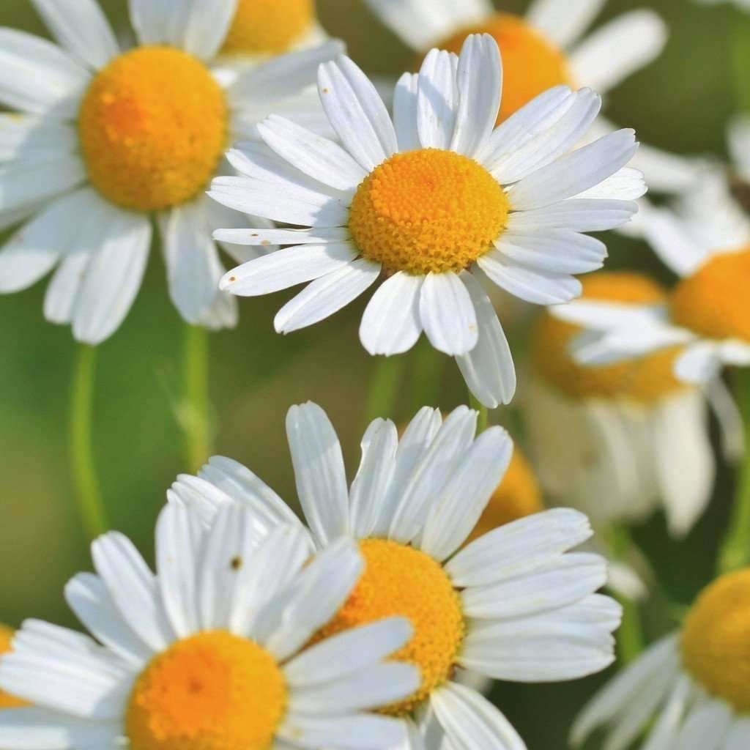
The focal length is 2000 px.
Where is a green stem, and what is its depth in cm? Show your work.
Pixel: (85, 444)
Endpoints: (80, 346), (91, 537)
Size in the image = sqrt((91 - 80)^2 + (537 - 346)^2) = 191 px
Physical size ≈ 1.2 cm
Distance from the camera = focal length * physical size / size in the image = 2000 * 1.2 / 191 = 12.6 cm
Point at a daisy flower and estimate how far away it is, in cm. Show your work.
Pixel: (431, 209)
Endpoints: (215, 232), (641, 187)
Size in the image = sqrt((641 - 215)^2 + (232 - 187)^2) = 428 px
Physical size ≈ 2.3 cm
Distance from the camera = focal length * physical size / size in the image = 2000 * 2.3 / 428 = 10.7 cm
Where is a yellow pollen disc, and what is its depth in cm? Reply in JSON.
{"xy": [411, 600], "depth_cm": 9.8}
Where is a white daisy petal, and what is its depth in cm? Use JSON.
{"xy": [537, 588], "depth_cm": 9.8}
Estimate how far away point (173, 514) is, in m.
0.10
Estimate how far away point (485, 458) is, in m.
0.10
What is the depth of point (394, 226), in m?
0.10
